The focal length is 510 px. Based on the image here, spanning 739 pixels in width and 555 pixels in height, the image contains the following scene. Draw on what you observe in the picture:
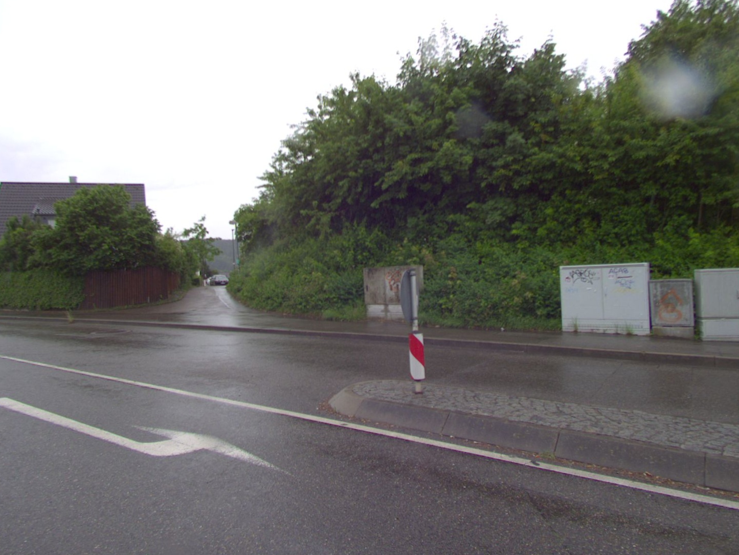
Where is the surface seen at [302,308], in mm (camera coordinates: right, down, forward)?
(-2250, 1024, 16941)

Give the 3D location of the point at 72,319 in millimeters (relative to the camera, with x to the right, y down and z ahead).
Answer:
(-11090, 1533, 18418)

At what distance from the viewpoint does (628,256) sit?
45.3 feet

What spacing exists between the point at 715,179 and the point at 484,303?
6.69 m

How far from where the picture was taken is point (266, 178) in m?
22.4

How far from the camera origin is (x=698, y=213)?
48.4ft

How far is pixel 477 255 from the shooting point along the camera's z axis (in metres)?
15.7

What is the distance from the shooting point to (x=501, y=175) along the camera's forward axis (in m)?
15.5

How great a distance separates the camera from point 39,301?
895 inches

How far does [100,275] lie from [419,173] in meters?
15.1

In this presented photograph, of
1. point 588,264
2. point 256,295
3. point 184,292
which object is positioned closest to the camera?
point 588,264

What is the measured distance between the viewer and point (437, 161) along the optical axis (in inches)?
632

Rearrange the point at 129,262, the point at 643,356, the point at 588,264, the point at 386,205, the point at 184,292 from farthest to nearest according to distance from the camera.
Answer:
1. the point at 184,292
2. the point at 129,262
3. the point at 386,205
4. the point at 588,264
5. the point at 643,356

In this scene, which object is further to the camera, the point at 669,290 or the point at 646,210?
the point at 646,210

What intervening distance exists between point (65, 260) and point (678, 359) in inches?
865

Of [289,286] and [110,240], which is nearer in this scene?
[289,286]

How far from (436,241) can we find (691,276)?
23.1 feet

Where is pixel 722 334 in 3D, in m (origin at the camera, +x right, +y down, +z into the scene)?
(7.17, 1.11, 10.91)

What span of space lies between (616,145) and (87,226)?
1983cm

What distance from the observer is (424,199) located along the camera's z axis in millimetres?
17795

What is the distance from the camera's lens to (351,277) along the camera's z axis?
16688 mm

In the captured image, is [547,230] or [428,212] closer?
[547,230]

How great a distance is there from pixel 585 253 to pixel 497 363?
13.5 feet
